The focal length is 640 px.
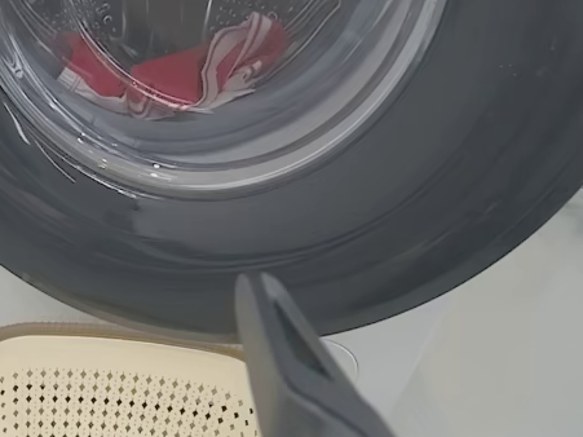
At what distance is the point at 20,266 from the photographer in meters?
0.392

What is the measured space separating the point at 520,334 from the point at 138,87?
64.4 cm

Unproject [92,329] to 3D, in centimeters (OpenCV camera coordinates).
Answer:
(-15.9, 9.2, 50.1)

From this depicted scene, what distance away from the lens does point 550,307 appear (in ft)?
3.219

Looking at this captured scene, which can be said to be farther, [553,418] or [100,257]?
[553,418]

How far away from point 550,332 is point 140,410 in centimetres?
59.4

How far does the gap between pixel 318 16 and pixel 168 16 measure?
0.107m

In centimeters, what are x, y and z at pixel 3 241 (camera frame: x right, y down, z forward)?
(-18.8, 1.7, 39.0)

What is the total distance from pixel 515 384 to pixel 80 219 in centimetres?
60.2

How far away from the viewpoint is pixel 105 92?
45.2 cm

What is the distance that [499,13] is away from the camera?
391 millimetres

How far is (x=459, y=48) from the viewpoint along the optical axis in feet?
1.335

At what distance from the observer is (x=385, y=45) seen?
0.435 metres

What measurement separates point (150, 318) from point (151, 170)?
102 mm

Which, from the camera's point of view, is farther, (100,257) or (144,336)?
(144,336)

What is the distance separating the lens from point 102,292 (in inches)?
15.49

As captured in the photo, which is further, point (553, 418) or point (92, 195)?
point (553, 418)

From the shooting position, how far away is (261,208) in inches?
16.74

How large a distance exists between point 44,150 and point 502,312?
71.1cm

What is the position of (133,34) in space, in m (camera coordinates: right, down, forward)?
(-0.114, -0.137, 0.454)

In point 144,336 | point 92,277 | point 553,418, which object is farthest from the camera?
point 553,418

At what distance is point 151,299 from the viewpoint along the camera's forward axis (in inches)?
15.59

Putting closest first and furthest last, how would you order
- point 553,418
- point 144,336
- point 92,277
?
point 92,277 → point 144,336 → point 553,418
